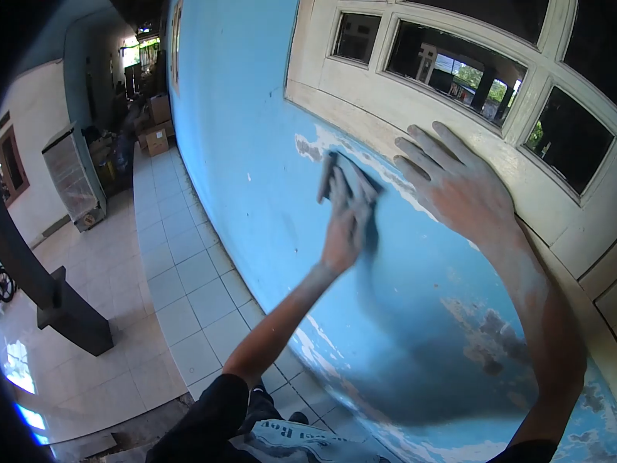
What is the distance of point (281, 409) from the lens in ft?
3.574

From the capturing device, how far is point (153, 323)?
167.1 centimetres

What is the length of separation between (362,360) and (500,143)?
2.155ft

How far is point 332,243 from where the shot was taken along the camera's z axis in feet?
1.207

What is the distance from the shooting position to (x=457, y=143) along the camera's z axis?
0.195m

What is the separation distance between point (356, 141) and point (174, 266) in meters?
1.889

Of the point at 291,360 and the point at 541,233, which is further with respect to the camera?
the point at 291,360

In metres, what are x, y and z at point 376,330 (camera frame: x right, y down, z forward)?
(0.147, 0.221, 0.481)

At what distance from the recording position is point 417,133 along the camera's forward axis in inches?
9.11

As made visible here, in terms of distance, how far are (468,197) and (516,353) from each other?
0.248 m

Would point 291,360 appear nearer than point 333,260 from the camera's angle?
No

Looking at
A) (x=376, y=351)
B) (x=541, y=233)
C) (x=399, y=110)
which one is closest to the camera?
(x=541, y=233)

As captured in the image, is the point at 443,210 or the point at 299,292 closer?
the point at 443,210

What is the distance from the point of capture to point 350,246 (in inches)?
14.02

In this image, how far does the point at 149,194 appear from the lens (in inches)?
94.76

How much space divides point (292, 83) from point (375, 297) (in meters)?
0.453

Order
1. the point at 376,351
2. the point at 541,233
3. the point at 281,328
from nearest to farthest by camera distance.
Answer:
1. the point at 541,233
2. the point at 281,328
3. the point at 376,351

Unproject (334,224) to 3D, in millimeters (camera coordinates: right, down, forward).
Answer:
(40, -11, 365)

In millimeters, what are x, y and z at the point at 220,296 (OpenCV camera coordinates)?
(-659, 473, 1629)

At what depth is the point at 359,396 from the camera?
0.799m

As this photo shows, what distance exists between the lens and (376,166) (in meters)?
0.319

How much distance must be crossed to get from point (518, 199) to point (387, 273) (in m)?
0.255

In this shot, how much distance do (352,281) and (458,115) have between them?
15.14 inches
